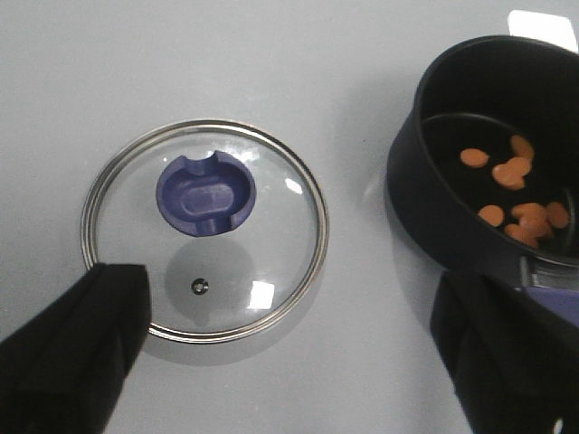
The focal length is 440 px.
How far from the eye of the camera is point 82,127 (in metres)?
0.353

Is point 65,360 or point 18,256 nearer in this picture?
point 65,360

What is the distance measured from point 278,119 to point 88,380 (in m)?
0.317

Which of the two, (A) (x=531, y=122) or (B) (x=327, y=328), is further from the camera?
(A) (x=531, y=122)

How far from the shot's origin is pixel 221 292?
0.311 meters

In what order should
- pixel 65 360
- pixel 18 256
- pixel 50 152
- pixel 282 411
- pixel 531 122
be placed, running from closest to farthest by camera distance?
1. pixel 65 360
2. pixel 282 411
3. pixel 18 256
4. pixel 50 152
5. pixel 531 122

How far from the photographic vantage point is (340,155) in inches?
14.45

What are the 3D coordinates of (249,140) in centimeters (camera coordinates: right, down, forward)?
(-3.3, -4.7, 36.3)

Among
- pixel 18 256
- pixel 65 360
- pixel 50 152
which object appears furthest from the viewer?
pixel 50 152

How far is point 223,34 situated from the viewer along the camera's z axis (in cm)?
40.9

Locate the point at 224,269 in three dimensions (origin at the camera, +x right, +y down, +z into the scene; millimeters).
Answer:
(-46, 51, 317)

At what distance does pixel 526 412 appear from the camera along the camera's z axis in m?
0.074

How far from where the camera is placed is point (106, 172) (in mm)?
326

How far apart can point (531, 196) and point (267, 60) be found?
25.0 cm

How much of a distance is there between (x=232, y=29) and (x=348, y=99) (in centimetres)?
12.6

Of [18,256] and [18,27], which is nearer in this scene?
[18,256]

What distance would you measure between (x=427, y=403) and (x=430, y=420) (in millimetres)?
10

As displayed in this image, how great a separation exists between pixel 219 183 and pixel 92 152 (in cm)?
12.1

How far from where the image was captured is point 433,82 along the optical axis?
1.065 feet

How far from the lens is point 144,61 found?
38.6 centimetres

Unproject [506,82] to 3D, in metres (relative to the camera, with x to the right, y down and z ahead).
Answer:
(0.169, -0.091, 0.352)

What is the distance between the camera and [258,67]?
1.304ft

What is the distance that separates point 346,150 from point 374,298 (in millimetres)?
123
